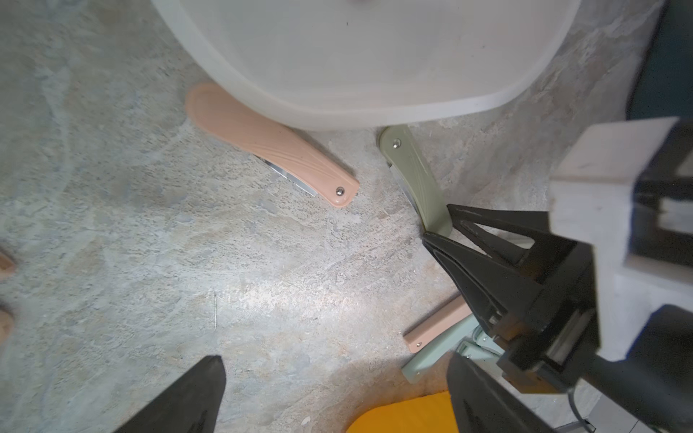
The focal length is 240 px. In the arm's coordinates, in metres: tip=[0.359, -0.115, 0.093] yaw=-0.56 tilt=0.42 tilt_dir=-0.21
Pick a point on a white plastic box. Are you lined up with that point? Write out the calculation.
White plastic box: at (323, 64)
Where the gripper would land: (292, 268)
Gap right in the image ≈ 0.022 m
Gap up in the image ≈ 0.113 m
Image right, in the arm's axes = (cos(yaw), sin(yaw)) = (cos(-0.56), sin(-0.56)) = (0.847, -0.531)
Image up, in the arm's axes = (-sin(yaw), cos(yaw)) = (0.531, 0.847)
Move = gap right × image right + gap up × image up = 0.022 × (0.847, -0.531) + 0.113 × (0.531, 0.847) = (0.079, 0.084) m
Target = tip + move = (0.359, -0.115) + (0.079, 0.084) = (0.438, -0.031) m
Length of the move = √(0.079² + 0.084²) = 0.115 m
Lined up (within 0.02 m)? 0.115 ≥ 0.02, so no
